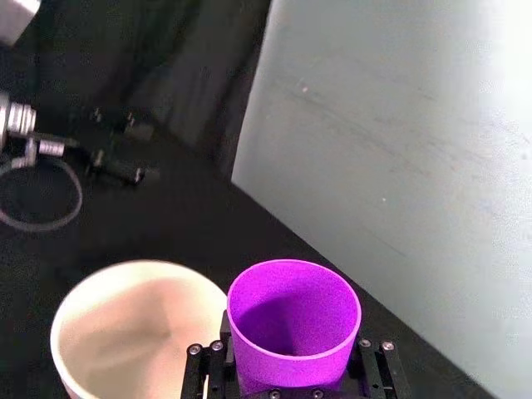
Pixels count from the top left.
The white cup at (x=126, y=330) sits 29.3 cm from the camera.
